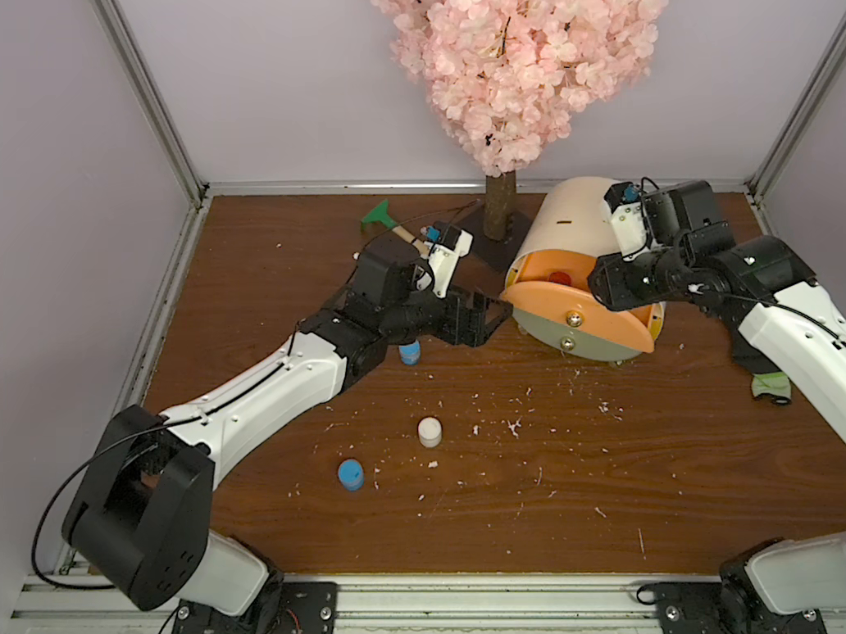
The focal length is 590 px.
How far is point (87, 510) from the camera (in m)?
0.46
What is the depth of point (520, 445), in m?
0.89
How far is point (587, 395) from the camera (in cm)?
94.1
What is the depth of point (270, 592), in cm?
66.0
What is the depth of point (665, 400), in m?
0.93
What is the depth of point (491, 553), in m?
0.80
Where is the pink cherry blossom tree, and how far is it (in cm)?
(526, 2), 64.1 cm
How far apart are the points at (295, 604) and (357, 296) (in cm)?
42.1
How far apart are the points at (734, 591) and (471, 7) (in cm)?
69.3
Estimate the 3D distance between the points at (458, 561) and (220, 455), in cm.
46.7
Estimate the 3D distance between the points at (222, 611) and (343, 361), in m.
0.29
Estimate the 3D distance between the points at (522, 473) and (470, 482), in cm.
7.7
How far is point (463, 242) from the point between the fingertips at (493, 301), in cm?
11.4
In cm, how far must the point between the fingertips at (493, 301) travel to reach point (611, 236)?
19.1
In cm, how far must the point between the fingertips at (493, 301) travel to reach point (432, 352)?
21.2
